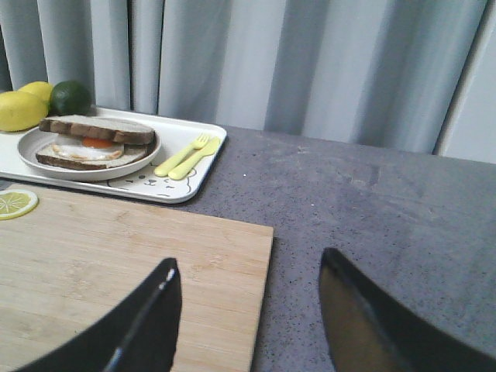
To be horizontally centred in the photo, the lemon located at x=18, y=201 would need to move right.
In image terms, to be aligned with the gripper, the white tray located at x=142, y=185 must travel to the right.
